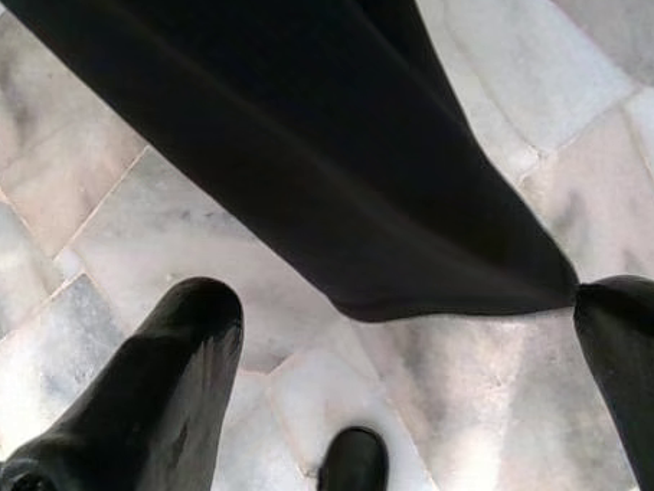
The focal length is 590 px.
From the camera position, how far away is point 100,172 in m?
0.727

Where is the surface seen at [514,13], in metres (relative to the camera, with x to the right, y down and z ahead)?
(0.220, -0.271, 0.683)

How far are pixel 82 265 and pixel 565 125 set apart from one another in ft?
1.935

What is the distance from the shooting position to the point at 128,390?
0.064 m

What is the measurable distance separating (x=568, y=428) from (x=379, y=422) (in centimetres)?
19.1

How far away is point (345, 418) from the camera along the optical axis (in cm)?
62.1

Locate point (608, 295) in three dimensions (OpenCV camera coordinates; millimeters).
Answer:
(45, 8, 93)

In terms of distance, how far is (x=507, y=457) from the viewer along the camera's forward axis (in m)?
0.591

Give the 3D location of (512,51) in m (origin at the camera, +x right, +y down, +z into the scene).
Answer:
(0.213, -0.224, 0.673)

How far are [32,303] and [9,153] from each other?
0.674ft

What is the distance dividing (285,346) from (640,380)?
0.576m

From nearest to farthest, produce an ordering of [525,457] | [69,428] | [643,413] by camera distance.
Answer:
[69,428]
[643,413]
[525,457]

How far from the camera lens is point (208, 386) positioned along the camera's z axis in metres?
0.082

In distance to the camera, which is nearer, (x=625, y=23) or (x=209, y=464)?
(x=209, y=464)

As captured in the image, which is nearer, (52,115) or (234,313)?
(234,313)

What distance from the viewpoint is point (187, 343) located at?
0.075 meters

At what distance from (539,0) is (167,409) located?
0.739 metres

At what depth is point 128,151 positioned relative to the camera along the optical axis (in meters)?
0.725

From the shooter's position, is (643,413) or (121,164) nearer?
(643,413)

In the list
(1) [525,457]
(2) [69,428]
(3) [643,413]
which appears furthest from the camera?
(1) [525,457]

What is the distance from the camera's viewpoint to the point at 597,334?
0.313ft

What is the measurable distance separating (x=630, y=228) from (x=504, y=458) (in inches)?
10.81

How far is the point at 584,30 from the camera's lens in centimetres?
66.8
